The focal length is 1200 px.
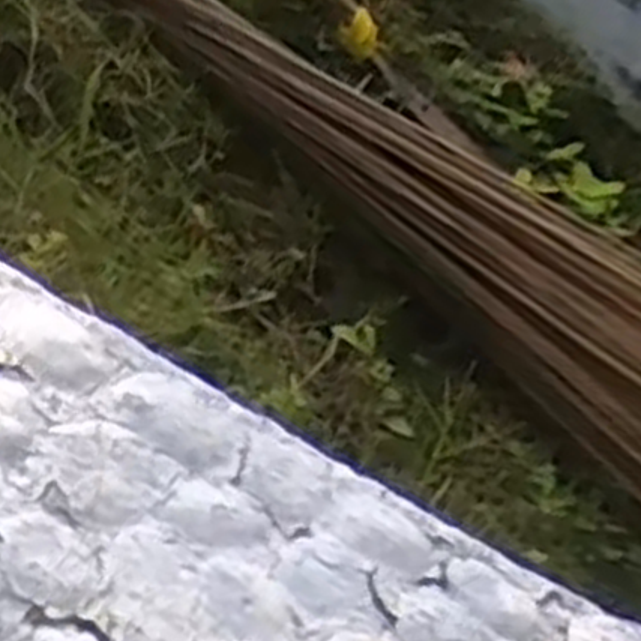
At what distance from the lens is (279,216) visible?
0.67 m

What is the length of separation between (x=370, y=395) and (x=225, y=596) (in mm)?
240

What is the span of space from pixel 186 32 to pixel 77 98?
8.3 centimetres

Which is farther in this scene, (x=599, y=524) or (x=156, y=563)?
(x=599, y=524)

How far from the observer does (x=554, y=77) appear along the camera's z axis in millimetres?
883

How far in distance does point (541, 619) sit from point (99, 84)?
0.33m

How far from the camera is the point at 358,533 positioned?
18.04 inches

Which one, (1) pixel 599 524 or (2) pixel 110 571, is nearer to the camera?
(2) pixel 110 571

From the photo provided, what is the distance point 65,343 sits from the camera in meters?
0.42

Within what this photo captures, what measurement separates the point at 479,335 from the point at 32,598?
1.213 feet

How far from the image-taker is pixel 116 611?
1.282 feet

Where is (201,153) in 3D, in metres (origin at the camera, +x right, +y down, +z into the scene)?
(-0.065, -0.091, 0.648)

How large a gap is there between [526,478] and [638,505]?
87 millimetres

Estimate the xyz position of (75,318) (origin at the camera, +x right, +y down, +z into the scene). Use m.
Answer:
(-0.090, 0.000, 0.438)

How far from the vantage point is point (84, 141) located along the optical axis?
23.79 inches

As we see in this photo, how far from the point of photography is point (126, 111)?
621 millimetres

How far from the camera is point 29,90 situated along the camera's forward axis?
59.1 centimetres

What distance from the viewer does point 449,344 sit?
2.302 ft

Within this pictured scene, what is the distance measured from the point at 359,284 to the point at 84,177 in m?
0.18

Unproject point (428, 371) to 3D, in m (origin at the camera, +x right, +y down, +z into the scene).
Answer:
(0.059, 0.027, 0.685)
